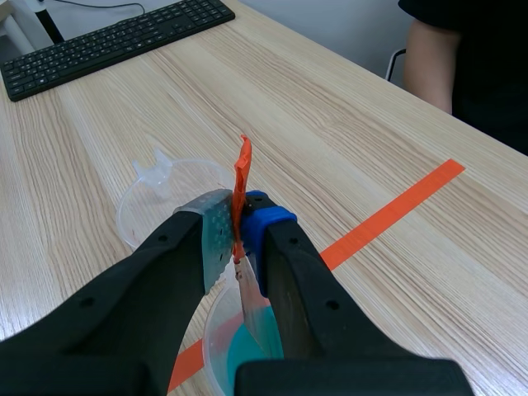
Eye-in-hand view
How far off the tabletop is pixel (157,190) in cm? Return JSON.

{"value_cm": 6.7}

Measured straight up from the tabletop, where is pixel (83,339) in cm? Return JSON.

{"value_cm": 22.6}

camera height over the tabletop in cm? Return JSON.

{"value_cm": 28.2}

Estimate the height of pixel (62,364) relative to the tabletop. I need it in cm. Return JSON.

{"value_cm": 23.5}

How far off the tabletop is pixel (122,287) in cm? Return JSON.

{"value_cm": 21.9}

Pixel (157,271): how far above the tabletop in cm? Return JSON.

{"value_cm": 21.2}

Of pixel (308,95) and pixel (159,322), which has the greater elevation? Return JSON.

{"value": "pixel (159,322)"}

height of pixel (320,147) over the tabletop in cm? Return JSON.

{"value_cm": 0.0}

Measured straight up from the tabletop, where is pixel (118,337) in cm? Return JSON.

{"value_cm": 21.6}

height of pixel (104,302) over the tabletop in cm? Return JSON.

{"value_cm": 22.2}

